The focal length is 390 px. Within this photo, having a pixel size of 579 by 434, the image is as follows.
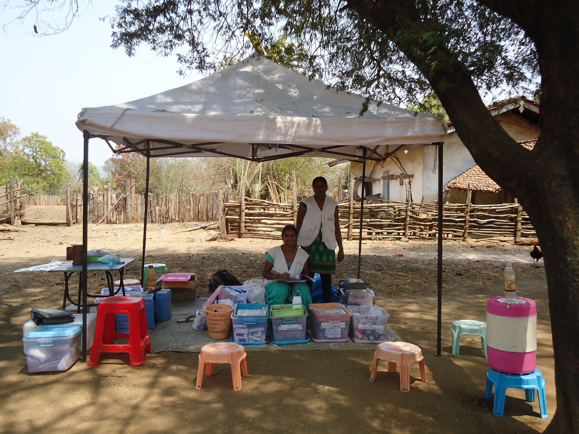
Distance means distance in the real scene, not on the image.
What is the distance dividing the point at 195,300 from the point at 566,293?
4.30 meters

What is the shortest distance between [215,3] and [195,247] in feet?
23.1

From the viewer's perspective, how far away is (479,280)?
23.4ft

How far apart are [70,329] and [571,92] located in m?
3.80

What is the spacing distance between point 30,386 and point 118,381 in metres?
0.61

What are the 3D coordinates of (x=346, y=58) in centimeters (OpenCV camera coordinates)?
(69, -190, 463)

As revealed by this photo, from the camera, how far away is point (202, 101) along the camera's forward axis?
11.8ft

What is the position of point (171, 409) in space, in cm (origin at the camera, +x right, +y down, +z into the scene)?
(-78, 127, 256)

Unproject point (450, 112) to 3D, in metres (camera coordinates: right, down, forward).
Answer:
(1.12, -0.73, 2.69)

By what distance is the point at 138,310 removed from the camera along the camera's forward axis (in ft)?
10.8

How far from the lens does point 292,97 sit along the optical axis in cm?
380

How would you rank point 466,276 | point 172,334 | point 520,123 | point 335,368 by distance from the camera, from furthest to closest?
point 520,123 > point 466,276 > point 172,334 > point 335,368

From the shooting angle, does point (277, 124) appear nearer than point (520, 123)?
Yes

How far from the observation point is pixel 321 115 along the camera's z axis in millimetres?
3488

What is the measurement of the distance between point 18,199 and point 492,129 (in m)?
16.7

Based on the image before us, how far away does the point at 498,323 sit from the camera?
252cm

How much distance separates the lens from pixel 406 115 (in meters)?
3.57

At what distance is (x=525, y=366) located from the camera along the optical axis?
2473mm

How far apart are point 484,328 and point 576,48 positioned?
8.05 feet

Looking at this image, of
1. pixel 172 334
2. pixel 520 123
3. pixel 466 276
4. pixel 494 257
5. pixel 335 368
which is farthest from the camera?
pixel 520 123

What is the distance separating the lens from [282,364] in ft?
10.8

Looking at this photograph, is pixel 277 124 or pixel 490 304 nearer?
pixel 490 304

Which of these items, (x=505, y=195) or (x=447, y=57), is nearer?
(x=447, y=57)
